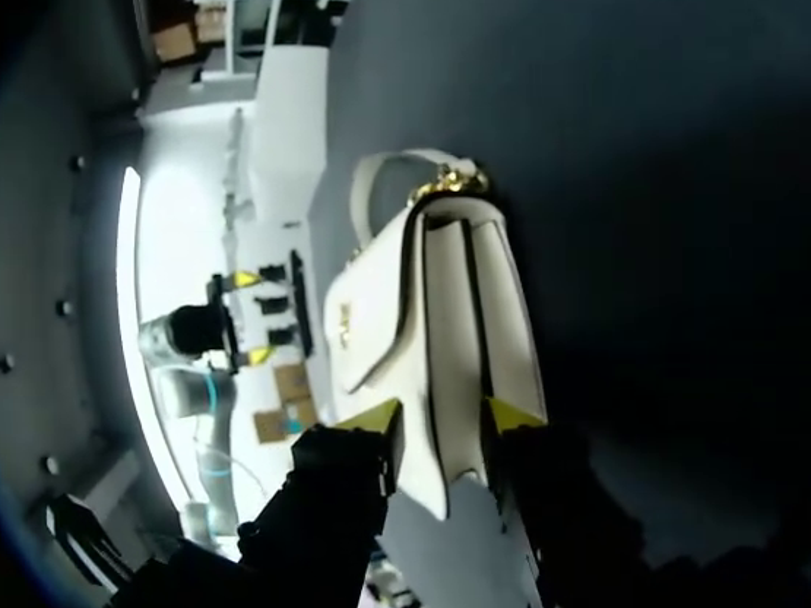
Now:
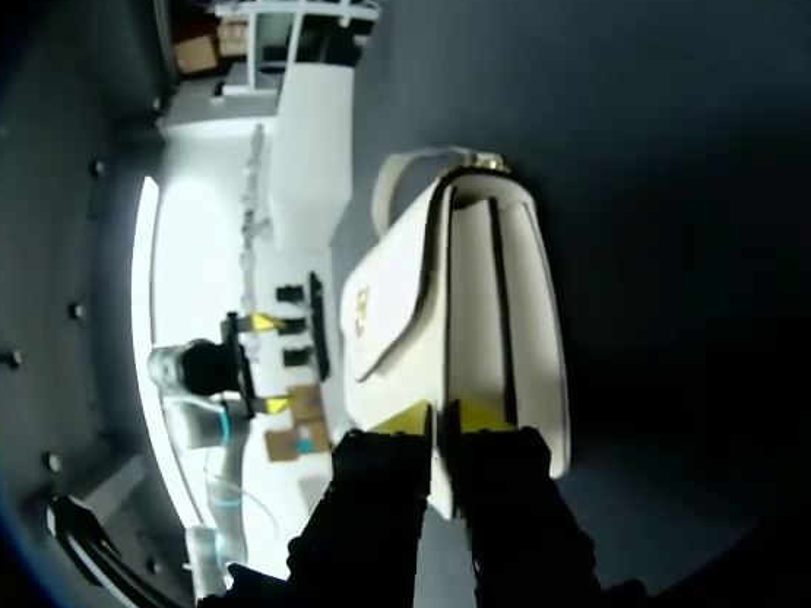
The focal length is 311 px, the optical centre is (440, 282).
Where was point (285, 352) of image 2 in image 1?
[270, 332]
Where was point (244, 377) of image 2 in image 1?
[228, 335]
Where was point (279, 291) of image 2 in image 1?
[262, 271]
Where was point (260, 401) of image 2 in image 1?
[244, 355]
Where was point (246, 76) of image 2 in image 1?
[224, 61]
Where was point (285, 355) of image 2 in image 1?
[270, 335]
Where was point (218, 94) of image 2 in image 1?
[197, 80]
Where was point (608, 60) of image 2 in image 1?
[511, 30]
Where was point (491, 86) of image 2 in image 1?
[433, 60]
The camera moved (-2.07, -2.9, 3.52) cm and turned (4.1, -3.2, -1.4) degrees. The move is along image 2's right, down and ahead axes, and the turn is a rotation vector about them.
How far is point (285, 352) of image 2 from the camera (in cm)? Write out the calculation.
Match in image 1: (270, 332)
Lens distortion: too large to triangulate
Depth by eye ≈ 212.3 cm
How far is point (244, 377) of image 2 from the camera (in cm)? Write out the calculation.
Match in image 1: (228, 335)
Lens distortion: too large to triangulate
Depth by eye ≈ 33.3 cm
